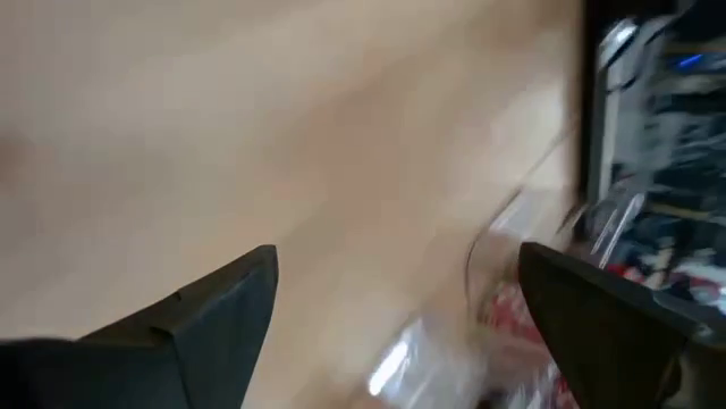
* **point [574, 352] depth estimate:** 8.4 cm
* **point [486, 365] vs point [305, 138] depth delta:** 24.3 cm
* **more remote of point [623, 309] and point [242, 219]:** point [242, 219]
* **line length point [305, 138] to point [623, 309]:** 15.0 cm
